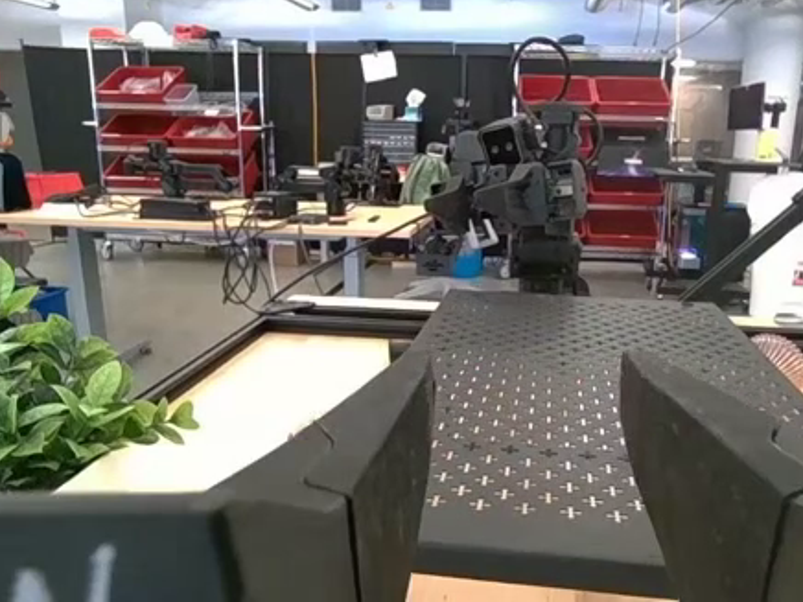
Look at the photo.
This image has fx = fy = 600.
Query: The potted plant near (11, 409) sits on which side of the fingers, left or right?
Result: left
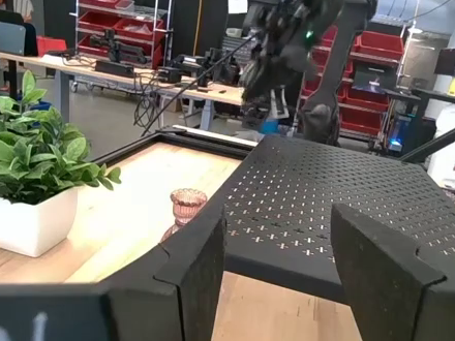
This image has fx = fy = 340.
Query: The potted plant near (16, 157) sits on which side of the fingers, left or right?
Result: left
